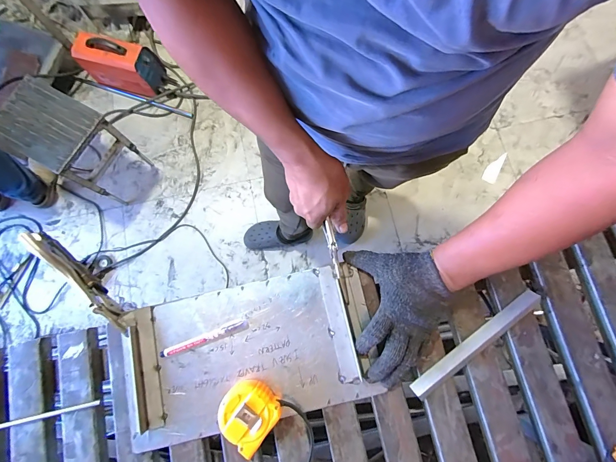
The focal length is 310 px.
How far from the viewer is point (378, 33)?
268 millimetres

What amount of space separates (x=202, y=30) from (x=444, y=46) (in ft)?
0.778

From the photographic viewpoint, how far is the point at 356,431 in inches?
17.65

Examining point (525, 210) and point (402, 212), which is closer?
point (525, 210)

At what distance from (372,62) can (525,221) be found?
0.237m

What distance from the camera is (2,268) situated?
1.344 metres

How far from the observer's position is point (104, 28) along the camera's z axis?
4.908ft

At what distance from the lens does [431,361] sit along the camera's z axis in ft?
1.535

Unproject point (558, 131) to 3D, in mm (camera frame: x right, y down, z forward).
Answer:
(1158, -462, 1439)

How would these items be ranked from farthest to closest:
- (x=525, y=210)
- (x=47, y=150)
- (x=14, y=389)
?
1. (x=47, y=150)
2. (x=14, y=389)
3. (x=525, y=210)

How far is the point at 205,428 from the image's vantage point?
0.448 meters

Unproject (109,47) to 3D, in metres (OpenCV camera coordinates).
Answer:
(-0.832, -0.769, 1.297)

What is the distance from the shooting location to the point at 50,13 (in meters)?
1.498

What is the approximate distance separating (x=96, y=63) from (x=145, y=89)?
234 millimetres

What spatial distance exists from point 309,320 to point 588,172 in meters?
0.376

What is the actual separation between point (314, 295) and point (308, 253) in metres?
0.857

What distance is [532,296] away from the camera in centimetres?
47.3

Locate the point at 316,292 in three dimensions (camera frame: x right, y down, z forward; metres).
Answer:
(0.013, 0.097, 0.489)

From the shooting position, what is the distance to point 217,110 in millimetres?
1498

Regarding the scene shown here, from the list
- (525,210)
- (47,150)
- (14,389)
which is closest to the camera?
(525,210)

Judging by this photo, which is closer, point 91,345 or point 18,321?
point 91,345

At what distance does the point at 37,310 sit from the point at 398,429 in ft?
5.015

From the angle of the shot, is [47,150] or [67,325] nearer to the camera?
[47,150]
